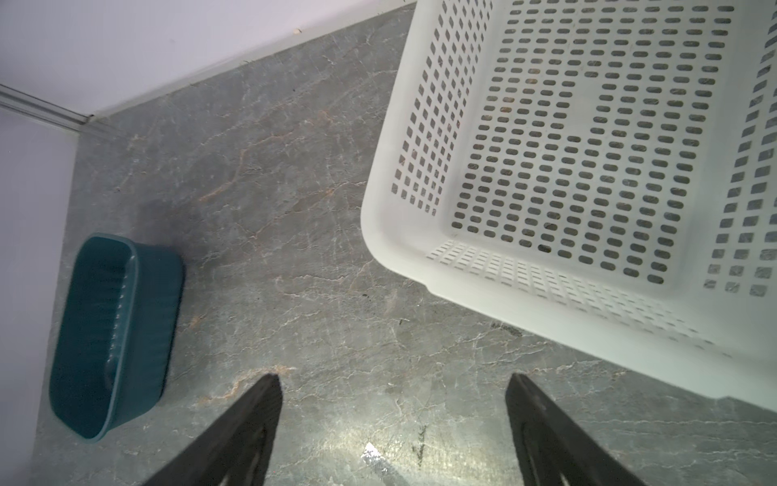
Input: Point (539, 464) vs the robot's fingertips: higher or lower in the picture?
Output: Lower.
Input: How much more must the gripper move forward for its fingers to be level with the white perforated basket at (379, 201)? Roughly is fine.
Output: Approximately 12 cm.
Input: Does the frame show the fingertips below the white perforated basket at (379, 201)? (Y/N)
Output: Y.
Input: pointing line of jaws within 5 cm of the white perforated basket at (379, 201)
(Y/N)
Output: Y.
